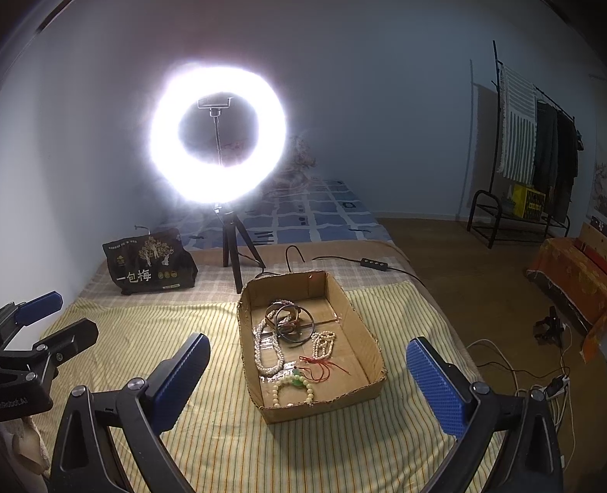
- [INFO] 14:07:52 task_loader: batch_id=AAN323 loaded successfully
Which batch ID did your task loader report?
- The task loader reported batch ID AAN323.
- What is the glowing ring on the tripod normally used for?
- Lighting photos or videos
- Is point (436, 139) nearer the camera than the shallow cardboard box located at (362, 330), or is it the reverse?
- The shallow cardboard box located at (362, 330).
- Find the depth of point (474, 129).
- About 1.48 m.
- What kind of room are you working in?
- You are in what looks like a bedroom, with a clothes rack against the wall.
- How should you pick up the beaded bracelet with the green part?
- Grip it gently by the beads and lift it slowly so that it doesn't snag or break.
